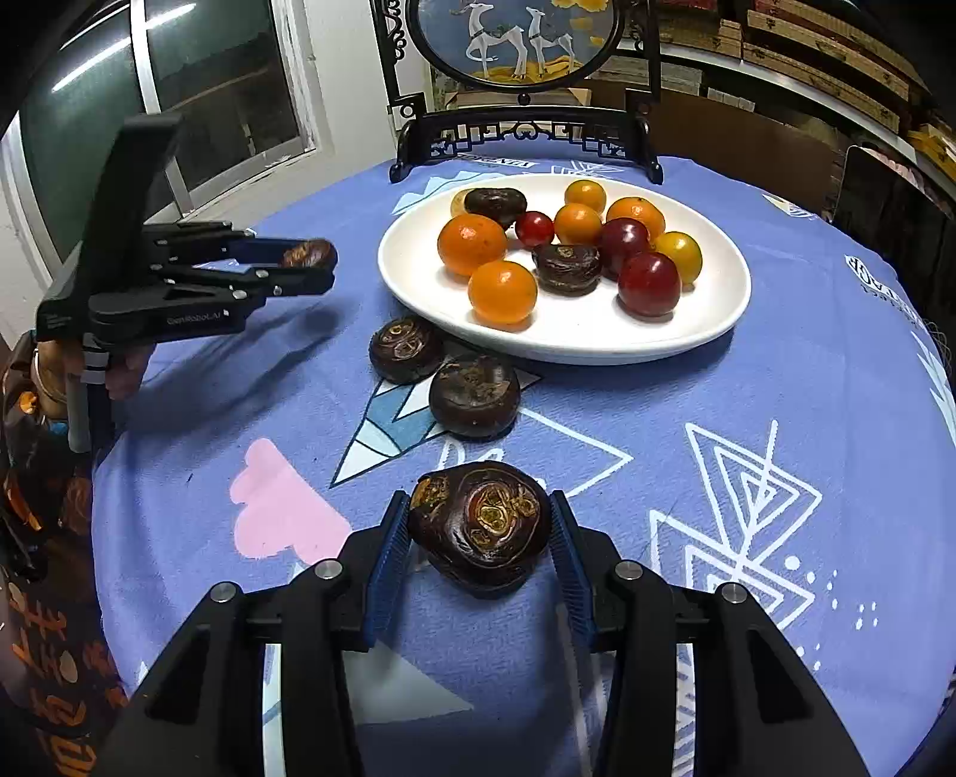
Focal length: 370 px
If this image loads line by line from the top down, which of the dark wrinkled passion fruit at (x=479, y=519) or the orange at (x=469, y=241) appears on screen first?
the orange
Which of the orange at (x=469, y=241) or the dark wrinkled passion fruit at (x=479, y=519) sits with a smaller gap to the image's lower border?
the dark wrinkled passion fruit
